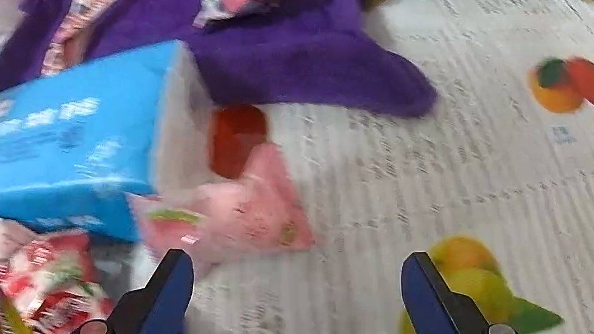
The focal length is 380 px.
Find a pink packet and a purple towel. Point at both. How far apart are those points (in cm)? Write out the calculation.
Pink packet: pixel (253, 214), depth ~ 14.9 cm
Purple towel: pixel (307, 52), depth ~ 18.9 cm
Gap in the image plane ~ 8.1 cm
Depth gap = 18.9 - 14.9 = 4.0 cm
Distance = sqrt(gap in the image plane**2 + depth gap**2) = sqrt(8.1**2 + 4.0**2) = 9.0 cm
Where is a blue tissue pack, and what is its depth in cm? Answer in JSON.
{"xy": [60, 148], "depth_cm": 14.8}
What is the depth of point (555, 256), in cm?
14.3
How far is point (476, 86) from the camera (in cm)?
20.3
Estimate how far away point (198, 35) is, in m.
0.263
